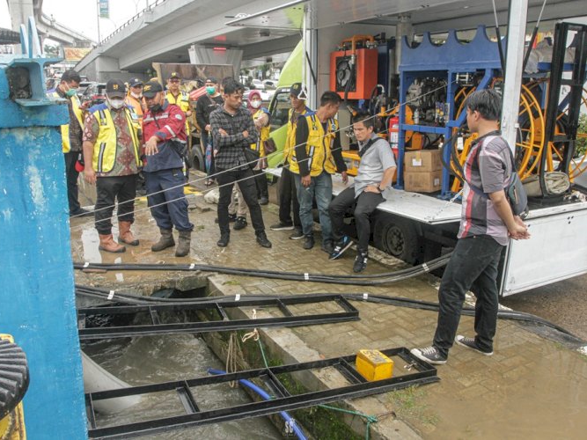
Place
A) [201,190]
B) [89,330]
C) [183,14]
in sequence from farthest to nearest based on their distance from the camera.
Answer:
[183,14]
[201,190]
[89,330]

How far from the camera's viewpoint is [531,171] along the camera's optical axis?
554cm

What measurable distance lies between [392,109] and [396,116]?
0.18 meters

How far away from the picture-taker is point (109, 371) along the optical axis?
4.80 m

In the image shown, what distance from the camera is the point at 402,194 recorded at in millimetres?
6208

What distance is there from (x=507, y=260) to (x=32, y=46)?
4282mm

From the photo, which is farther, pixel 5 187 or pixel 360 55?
pixel 360 55

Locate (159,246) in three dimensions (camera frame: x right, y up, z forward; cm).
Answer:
(-159, -32, 608)

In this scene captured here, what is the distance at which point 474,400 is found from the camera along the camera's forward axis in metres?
3.35

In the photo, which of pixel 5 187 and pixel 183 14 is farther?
pixel 183 14

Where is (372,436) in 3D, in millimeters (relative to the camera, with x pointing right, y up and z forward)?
(469, -1285, 3048)

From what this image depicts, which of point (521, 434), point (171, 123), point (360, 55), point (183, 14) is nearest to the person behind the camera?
point (521, 434)

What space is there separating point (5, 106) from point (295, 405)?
227 centimetres

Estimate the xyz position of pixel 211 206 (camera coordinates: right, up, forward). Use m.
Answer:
(-1.31, 0.22, 8.23)

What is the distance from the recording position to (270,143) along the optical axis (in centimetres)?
727

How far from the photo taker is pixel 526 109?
16.9 feet

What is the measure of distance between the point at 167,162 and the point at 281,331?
8.33 feet

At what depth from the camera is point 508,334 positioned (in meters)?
4.24

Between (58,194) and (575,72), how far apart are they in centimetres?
543

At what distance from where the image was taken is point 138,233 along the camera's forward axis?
684 cm

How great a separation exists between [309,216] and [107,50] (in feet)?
122

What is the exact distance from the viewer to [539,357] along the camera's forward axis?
3907 mm

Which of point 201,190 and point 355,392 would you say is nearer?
point 355,392
